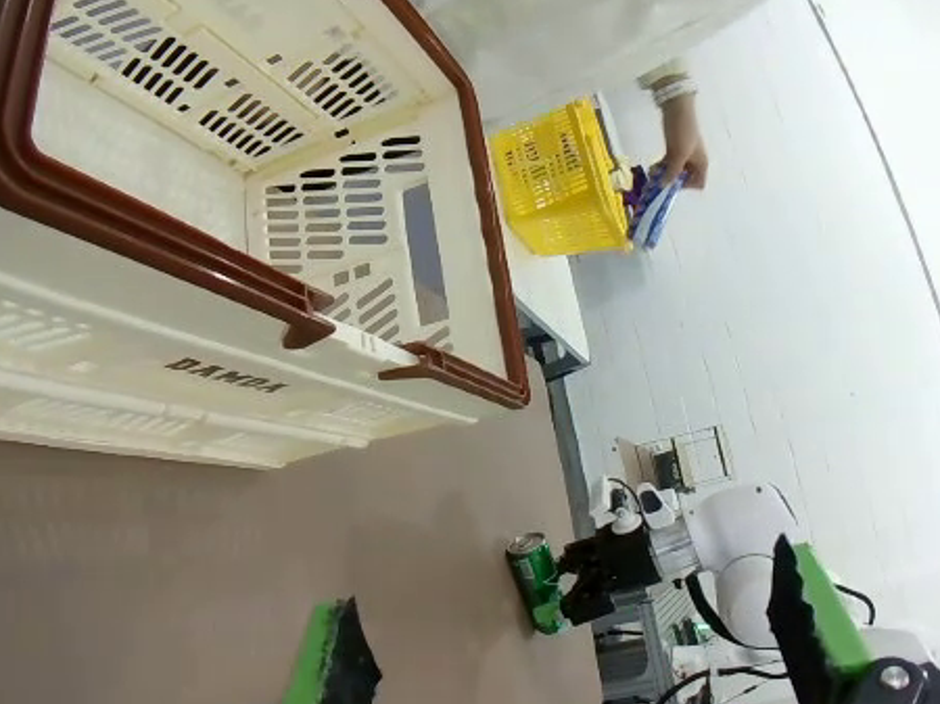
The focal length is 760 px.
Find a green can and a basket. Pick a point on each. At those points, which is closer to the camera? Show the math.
Green can: at (531, 560), depth ~ 94.6 cm
Basket: at (565, 209), depth ~ 135.2 cm
Comparison: 94.6 < 135.2
Closer: green can
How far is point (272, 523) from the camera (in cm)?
51.8
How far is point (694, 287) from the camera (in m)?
4.938
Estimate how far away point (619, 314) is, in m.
5.126
